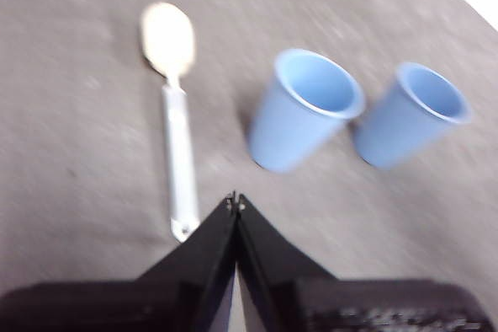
(1) is the brush @ (177, 147) more right than the gripper fingers
Yes or no?
Solution: no
(2) How far forward until the jaws are level with the brush @ (177, 147) (cm)?
Solution: 21.3 cm
